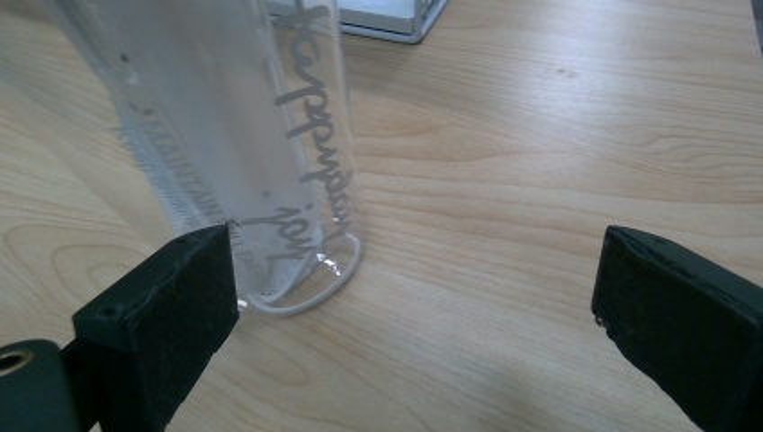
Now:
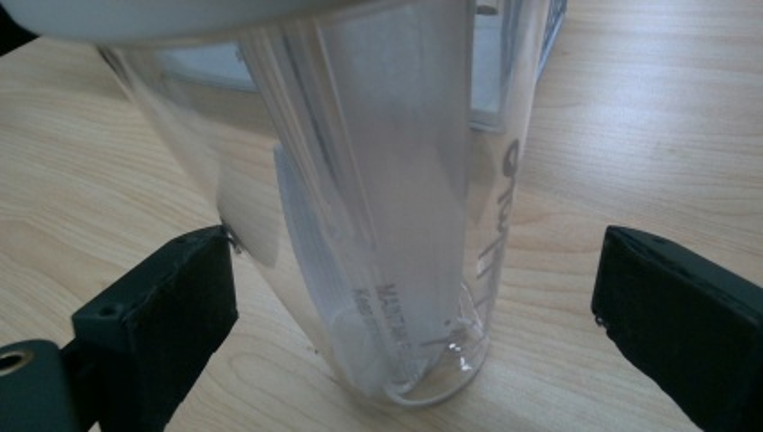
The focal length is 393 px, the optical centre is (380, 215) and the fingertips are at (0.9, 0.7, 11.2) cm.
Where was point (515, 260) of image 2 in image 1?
[397, 168]
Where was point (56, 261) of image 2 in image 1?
out of view
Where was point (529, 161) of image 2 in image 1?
[426, 77]
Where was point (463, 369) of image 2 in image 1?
[335, 274]
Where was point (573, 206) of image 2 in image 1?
[461, 119]
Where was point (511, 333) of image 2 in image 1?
[384, 235]
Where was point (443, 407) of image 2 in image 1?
[317, 309]
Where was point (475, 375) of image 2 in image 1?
[348, 276]
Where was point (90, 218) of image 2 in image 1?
out of view
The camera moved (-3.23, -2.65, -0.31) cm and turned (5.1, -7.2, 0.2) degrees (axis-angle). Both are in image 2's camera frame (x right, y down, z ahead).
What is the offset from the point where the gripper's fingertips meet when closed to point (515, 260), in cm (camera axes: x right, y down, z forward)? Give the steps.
In image 1: (397, 168)
Lens distortion: small
With the camera's turn undone = (397, 168) rotated by (-5.1, 7.2, -0.2) degrees = (447, 203)
Disparity in x = 447 − 515 = -68 px
Pixels from centre = 447 − 380 = 67 px
Depth = (focal length × move right − pixels from centre × move ahead) / disparity = (393 × (-3.23) − 67 × (-0.31)) / (-68) = (-1269.39 − (-20.77)) / (-68) = -1248.62 / (-68) = 18.4 cm
Right of the camera = (x − centre x) × depth / focal length = (515 − 380) × 18.4 / 393 = 6.3 cm
Down from the camera = (y − centre y) × depth / focal length = (260 − 215) × 18.4 / 393 = 2.1 cm
From the fingertips = (right, down, depth) − fingertips = (6.3, 2.1, 18.4) − (0.9, 0.7, 11.2) = (5.4, 1.4, 7.2) cm
Between the fingers? no
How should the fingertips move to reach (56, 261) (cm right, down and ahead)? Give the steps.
In image 1: out of view, so can't triangulate
Estimated depth ≈ 23.6 cm
Right of the camera ≈ -19.7 cm
Down from the camera ≈ 2.8 cm
From the fingertips = (right, down, depth) − fingertips = (-19.7, 2.8, 23.6) − (0.9, 0.7, 11.2) = (-20.6, 2.1, 12.4) cm
Between the fingers? no
